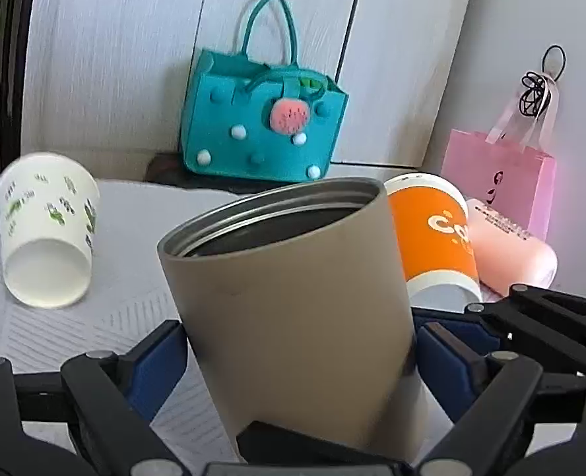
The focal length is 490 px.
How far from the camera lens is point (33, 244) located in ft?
0.794

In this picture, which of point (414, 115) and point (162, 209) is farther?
point (414, 115)

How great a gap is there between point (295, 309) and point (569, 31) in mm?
1100

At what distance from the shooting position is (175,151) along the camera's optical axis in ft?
3.477

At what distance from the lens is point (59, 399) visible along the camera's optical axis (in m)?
0.087

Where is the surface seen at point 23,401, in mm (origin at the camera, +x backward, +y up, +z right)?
(-85, -34, -54)

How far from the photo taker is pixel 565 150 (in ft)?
3.051

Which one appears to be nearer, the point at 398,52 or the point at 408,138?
the point at 398,52

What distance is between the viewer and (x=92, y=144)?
0.978 metres

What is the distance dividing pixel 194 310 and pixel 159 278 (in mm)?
195

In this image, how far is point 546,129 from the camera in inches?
37.68

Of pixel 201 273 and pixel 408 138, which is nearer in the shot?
pixel 201 273

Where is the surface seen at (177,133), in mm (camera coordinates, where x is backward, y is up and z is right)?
(-1046, 229, -255)

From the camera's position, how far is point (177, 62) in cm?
96.7

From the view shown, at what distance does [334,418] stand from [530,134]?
1027 mm

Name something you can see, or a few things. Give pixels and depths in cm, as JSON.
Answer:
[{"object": "white paper cup", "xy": [49, 231], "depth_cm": 24.5}, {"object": "orange paper cup", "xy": [434, 237], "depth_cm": 33.1}, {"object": "tall taupe metal cup", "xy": [292, 297], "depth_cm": 12.3}]

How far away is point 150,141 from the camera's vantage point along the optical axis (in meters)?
1.028

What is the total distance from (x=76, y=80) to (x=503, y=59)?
39.48 inches
